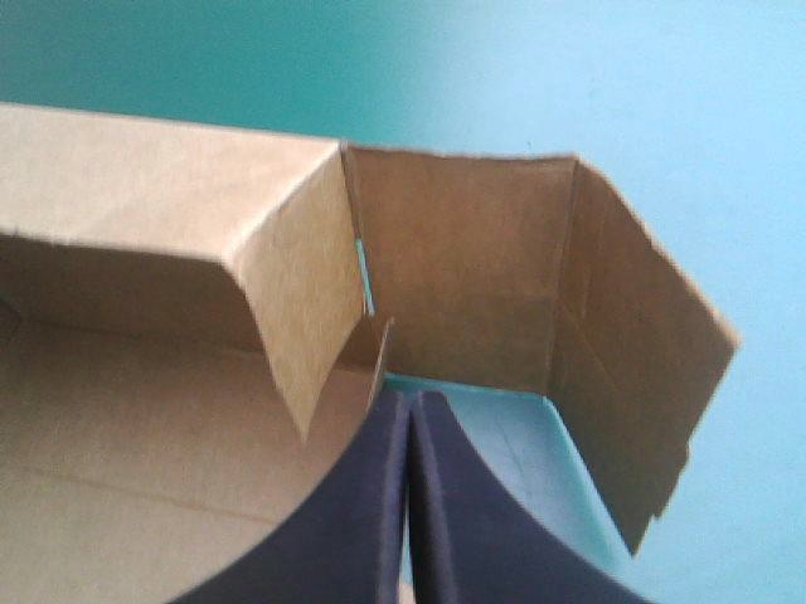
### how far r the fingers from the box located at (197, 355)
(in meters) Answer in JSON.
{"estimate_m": 0.341}

